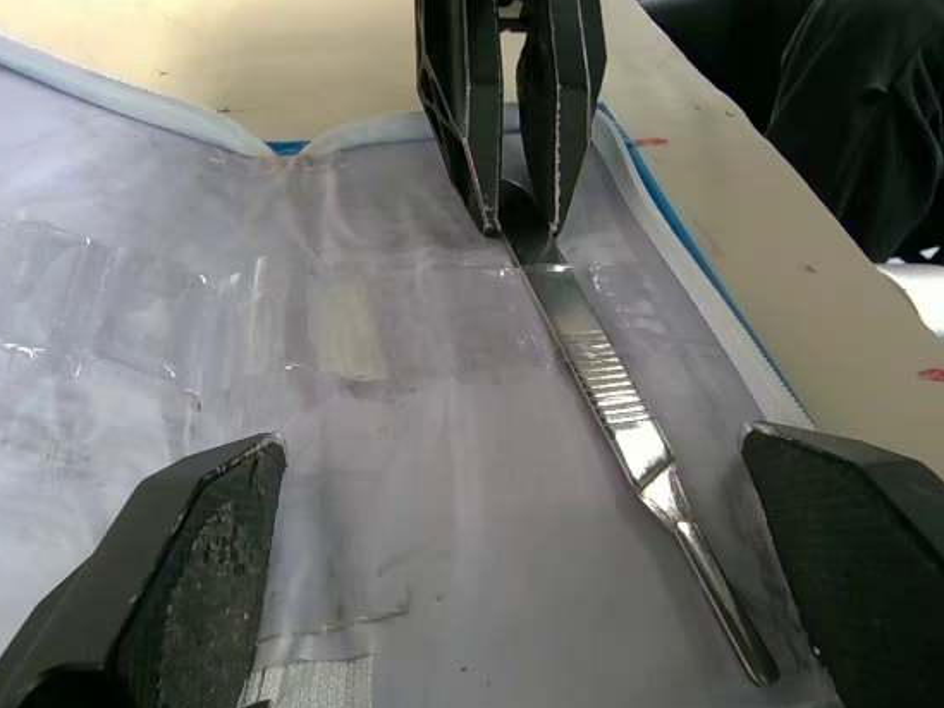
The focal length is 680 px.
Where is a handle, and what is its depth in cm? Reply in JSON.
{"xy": [747, 641], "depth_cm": 8.3}
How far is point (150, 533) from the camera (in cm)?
6.5
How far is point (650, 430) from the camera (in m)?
0.105
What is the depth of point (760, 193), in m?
0.158
